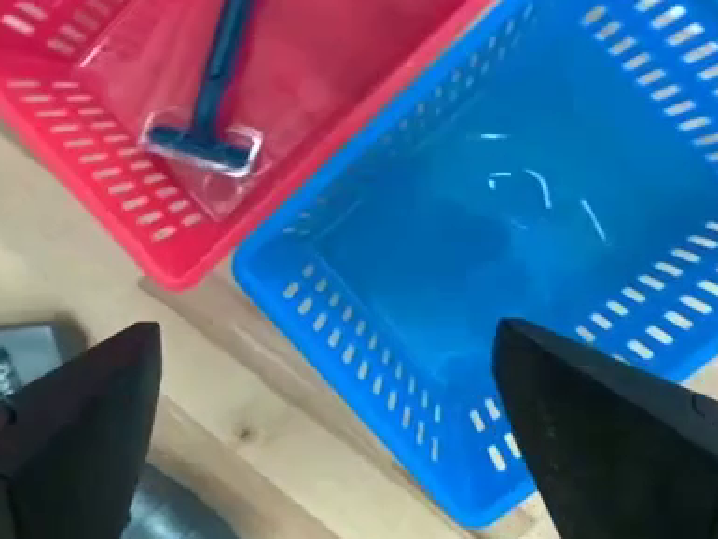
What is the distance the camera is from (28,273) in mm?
242

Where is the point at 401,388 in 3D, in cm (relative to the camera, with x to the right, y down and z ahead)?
(1.4, 4.2, 21.7)

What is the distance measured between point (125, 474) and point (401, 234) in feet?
0.532

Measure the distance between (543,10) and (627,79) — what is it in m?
0.041

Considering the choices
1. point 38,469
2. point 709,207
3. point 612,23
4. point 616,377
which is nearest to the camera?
point 38,469

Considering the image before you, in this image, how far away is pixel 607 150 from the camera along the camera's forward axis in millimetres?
228

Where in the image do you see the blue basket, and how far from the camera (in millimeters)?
[567, 235], 233 millimeters

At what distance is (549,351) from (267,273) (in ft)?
0.359

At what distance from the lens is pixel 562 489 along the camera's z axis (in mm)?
98

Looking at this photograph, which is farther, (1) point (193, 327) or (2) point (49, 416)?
(1) point (193, 327)

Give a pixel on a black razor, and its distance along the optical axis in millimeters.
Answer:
[222,49], 211 millimeters

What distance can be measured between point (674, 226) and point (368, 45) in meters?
0.128

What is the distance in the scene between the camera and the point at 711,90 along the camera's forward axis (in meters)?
0.193

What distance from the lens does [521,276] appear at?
9.28 inches

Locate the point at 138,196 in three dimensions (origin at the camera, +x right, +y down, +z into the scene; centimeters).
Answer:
(-7.7, -2.5, 20.4)

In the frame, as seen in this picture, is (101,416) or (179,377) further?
(179,377)

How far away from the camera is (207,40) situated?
0.224m

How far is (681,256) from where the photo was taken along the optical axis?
8.70 inches

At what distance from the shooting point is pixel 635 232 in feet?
0.759
